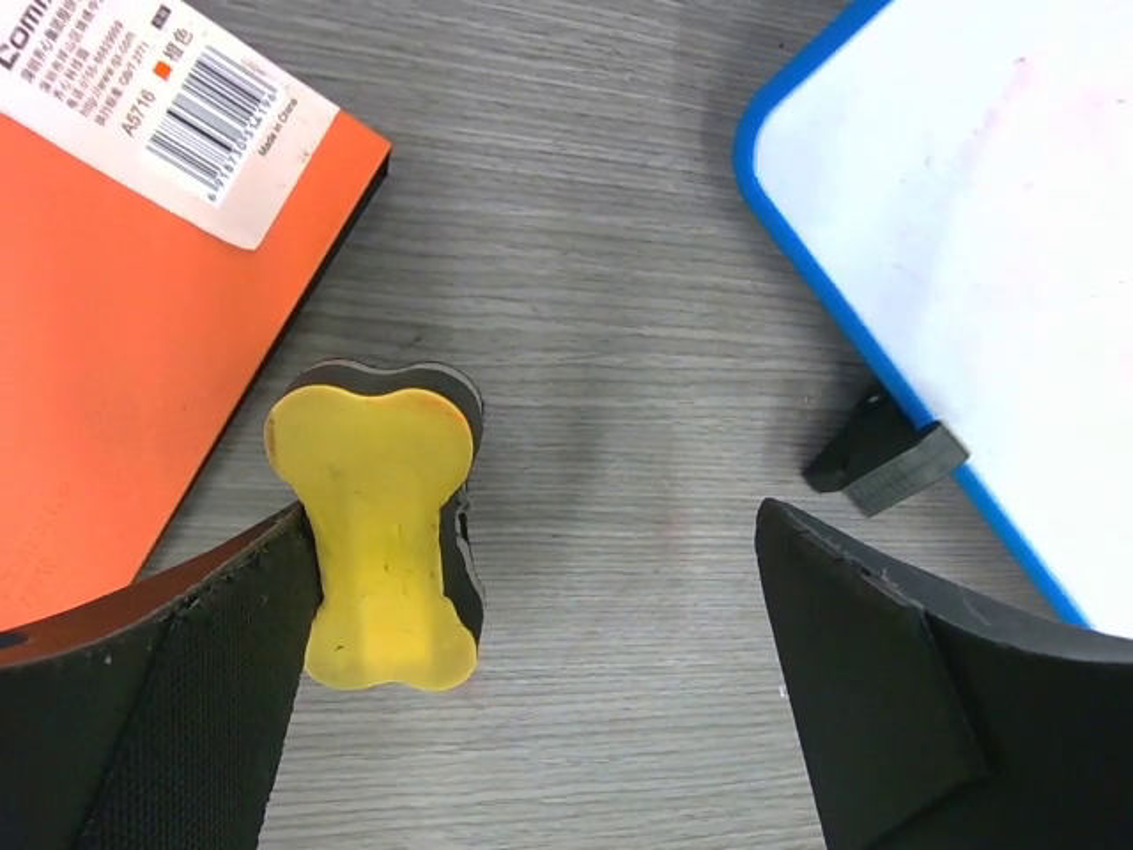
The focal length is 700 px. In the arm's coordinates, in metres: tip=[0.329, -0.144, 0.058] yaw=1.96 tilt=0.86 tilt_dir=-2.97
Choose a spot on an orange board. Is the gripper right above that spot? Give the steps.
Orange board: at (89, 319)
Where the gripper would land: (515, 487)
Offset right in the picture ~ -0.097 m
Offset up in the picture ~ 0.042 m
Picture right, in the arm's axes = (cos(yaw), sin(yaw)) = (cos(1.96), sin(1.96)) = (-0.379, 0.925)
Picture up, in the arm's axes = (-sin(yaw), cos(yaw)) = (-0.925, -0.379)
Move = offset right * picture right + offset up * picture up = -0.097 * (-0.379, 0.925) + 0.042 * (-0.925, -0.379) = (-0.002, -0.106) m
Goal = tip + move = (0.329, -0.144) + (-0.002, -0.106) = (0.327, -0.250) m
Distance to move = sqrt((-0.002)**2 + (-0.106)**2) = 0.106 m
Lined up (within 0.02 m)? 0.106 >= 0.02, so no
